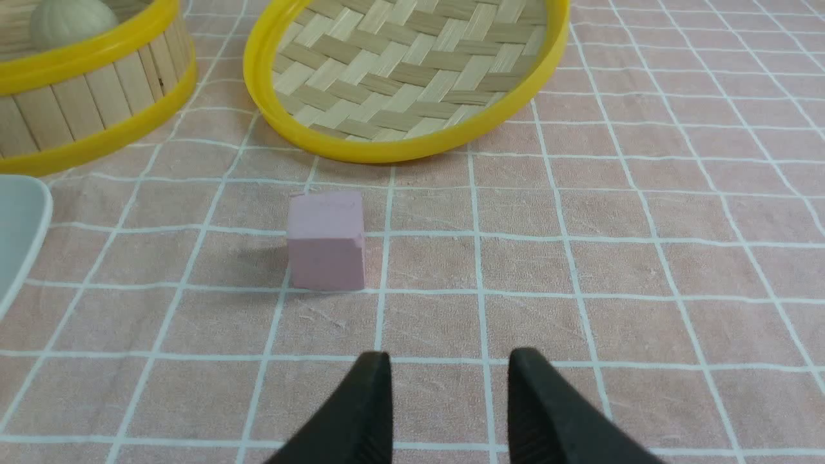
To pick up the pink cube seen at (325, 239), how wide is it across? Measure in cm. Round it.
3

